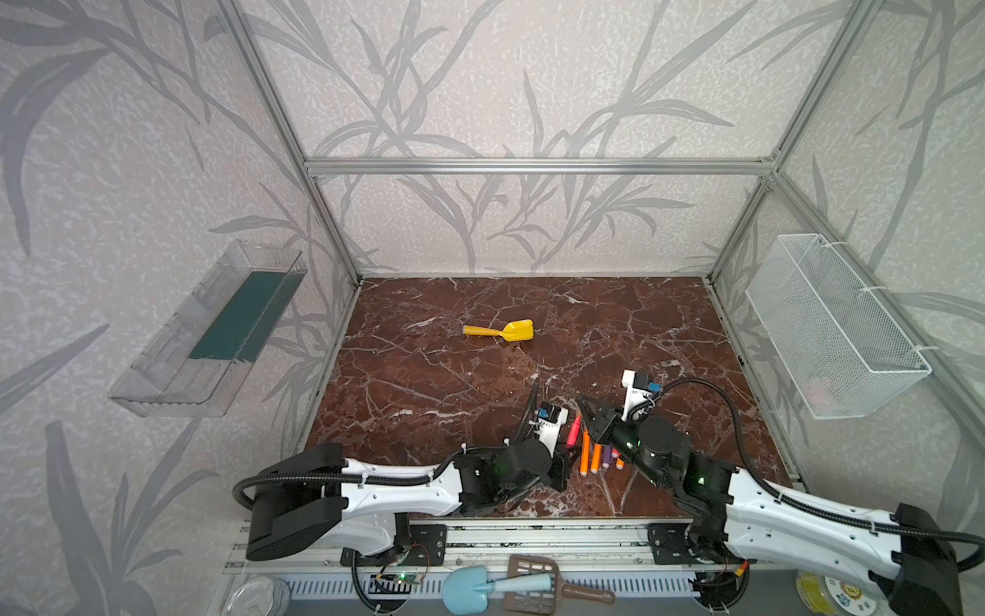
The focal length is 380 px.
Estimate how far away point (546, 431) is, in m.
0.673
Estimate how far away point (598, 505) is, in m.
0.804
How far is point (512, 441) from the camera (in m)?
0.579
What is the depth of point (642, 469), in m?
0.618
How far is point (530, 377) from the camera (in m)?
1.001
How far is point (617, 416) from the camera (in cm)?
64.9
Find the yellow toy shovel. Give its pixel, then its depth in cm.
(518, 330), 109.9 cm
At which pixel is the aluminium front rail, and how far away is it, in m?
(676, 544), 0.746 m
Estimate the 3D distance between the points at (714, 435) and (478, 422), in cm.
56.8
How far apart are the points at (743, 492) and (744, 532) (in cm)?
13.6
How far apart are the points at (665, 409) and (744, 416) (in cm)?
19.4
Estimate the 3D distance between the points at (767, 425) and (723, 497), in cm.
50.0
